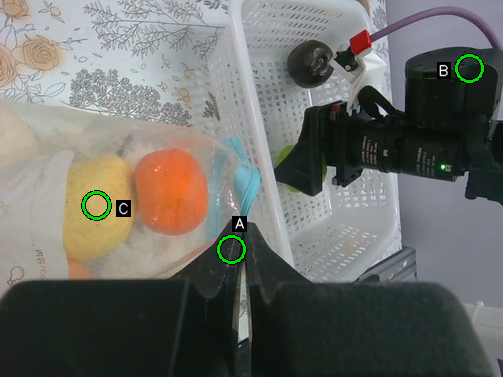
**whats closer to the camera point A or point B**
Point A sits closer.

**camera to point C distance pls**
Estimated at 22 centimeters.

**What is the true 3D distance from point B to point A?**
It's about 25 centimeters.

